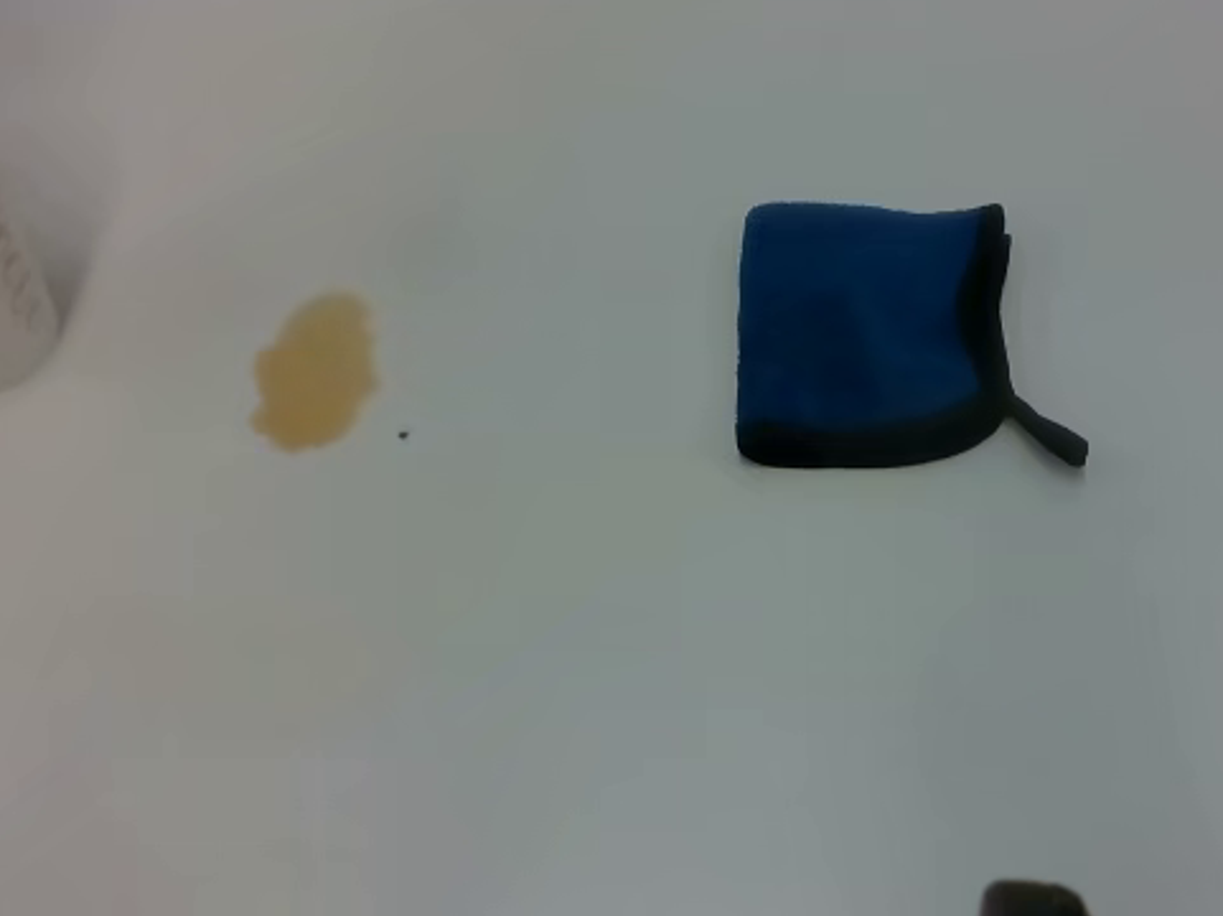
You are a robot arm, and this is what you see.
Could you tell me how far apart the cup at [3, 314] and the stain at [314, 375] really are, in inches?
4.6
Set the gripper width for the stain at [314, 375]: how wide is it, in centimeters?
4.5
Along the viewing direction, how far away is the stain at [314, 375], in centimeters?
61.6
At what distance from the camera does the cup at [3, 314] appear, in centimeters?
59.9
